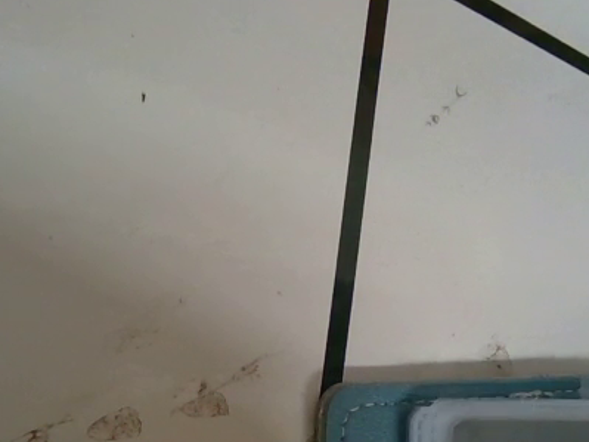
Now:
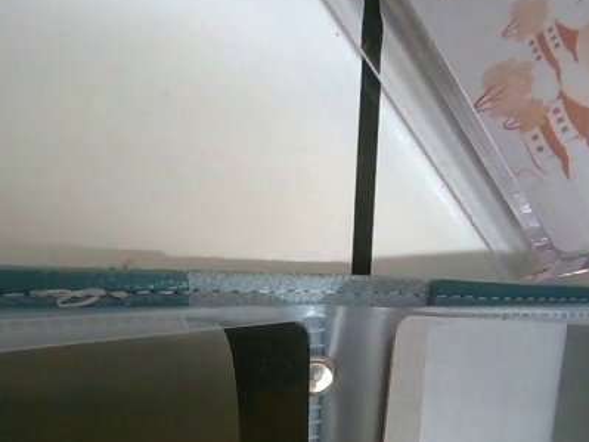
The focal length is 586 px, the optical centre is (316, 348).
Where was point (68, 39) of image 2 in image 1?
[581, 179]
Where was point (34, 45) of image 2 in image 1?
[569, 181]
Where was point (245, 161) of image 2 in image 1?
out of view
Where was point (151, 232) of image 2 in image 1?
out of view
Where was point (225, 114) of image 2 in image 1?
out of view
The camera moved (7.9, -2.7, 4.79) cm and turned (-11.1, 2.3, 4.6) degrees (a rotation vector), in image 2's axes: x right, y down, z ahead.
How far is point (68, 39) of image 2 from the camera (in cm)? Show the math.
Match in image 1: (581, 179)
Lens distortion: small
With the camera's turn undone = (581, 179) rotated by (11.1, -2.3, -4.6) degrees = (554, 29)
Parallax in x = 554 - 68 = 486 px
Pixels from centre = 554 - 316 = 238 px
Depth = (focal length * move right - pixels from centre * move ahead) / parallax = (586 * 7.9 - 238 * 4.79) / 486 = (4629.4 - 1140.02) / 486 = 3489.38 / 486 = 7.2 cm
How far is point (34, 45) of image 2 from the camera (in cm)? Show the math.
Match in image 1: (569, 181)
Lens distortion: small
With the camera's turn undone = (569, 181) rotated by (11.1, -2.3, -4.6) degrees = (541, 33)
Parallax in x = 541 - 34 = 507 px
Pixels from centre = 541 - 316 = 225 px
Depth = (focal length * move right - pixels from centre * move ahead) / parallax = (586 * 7.9 - 225 * 4.79) / 507 = (4629.4 - 1077.75) / 507 = 3551.65 / 507 = 7.0 cm
